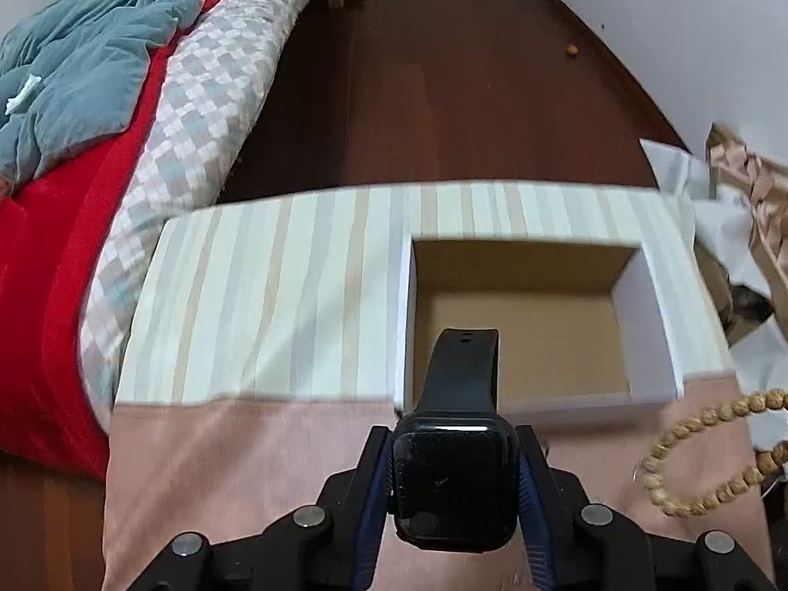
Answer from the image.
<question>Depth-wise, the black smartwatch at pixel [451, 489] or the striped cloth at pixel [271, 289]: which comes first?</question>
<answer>black smartwatch</answer>
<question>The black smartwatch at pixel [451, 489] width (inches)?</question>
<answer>1.3</answer>
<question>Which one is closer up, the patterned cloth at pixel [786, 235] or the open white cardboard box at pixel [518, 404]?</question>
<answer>open white cardboard box</answer>
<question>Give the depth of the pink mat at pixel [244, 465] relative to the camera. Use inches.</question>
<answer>10.8</answer>
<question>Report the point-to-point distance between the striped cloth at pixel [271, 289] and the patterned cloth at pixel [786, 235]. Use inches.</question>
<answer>34.7</answer>
